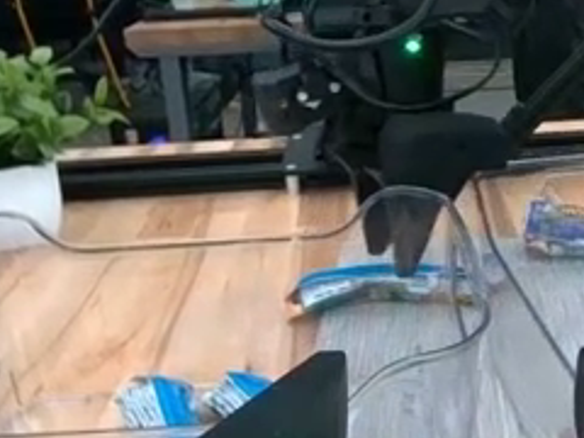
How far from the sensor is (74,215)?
74.1 centimetres

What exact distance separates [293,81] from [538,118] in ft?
1.263

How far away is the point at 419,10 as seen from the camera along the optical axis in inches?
14.09

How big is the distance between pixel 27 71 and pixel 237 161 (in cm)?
23.5

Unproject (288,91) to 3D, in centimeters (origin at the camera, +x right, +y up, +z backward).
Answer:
(0.0, 7.2, -45.2)

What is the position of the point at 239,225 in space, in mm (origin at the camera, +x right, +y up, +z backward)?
(-42, -6, -684)

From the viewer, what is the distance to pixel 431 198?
44.4 cm

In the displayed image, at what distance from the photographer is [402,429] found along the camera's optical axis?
392mm

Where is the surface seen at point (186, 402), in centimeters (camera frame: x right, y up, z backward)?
(-5.1, -9.1, -39.6)

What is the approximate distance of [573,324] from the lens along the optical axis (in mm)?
470

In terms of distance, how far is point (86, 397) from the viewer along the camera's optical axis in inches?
17.77

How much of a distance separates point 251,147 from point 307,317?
0.344 m

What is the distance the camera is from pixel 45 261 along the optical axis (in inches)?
25.35

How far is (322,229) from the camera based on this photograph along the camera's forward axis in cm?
65.1

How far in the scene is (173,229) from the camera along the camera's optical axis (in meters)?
0.686
